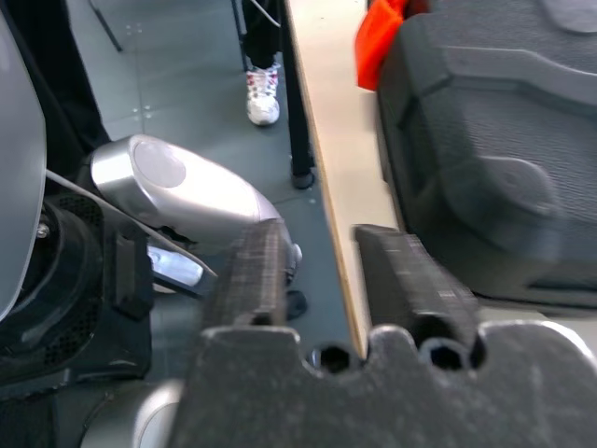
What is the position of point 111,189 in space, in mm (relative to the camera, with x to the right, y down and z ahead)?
(-159, -28, 321)

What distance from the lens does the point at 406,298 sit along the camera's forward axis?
69mm

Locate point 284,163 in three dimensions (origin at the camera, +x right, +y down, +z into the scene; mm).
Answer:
(-27, -165, 1041)

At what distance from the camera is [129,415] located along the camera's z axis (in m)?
0.240

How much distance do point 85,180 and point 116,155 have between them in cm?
3.4

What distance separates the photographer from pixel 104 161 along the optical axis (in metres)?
0.326

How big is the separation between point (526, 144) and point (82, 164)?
0.347 m

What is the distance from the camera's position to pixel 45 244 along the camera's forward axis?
0.214 meters

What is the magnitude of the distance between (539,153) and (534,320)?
6.0 cm

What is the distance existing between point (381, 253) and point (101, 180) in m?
0.306

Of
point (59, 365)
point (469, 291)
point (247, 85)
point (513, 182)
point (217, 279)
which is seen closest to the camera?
point (217, 279)

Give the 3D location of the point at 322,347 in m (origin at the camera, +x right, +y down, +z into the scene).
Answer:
(0.004, 0.019, 0.056)

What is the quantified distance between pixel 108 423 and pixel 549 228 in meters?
0.270

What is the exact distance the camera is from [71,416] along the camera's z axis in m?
0.237

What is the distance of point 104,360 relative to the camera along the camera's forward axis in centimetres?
24.0

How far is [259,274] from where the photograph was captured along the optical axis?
7.6 cm

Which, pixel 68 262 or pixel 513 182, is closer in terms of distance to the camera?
pixel 513 182

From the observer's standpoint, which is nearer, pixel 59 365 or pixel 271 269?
pixel 271 269

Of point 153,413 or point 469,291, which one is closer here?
point 469,291

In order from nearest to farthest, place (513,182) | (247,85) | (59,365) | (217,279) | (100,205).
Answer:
(217,279) < (513,182) < (59,365) < (100,205) < (247,85)

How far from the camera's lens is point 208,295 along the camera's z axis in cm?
7.3

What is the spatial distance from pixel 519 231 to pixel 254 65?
1.023 metres

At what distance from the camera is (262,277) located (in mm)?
75
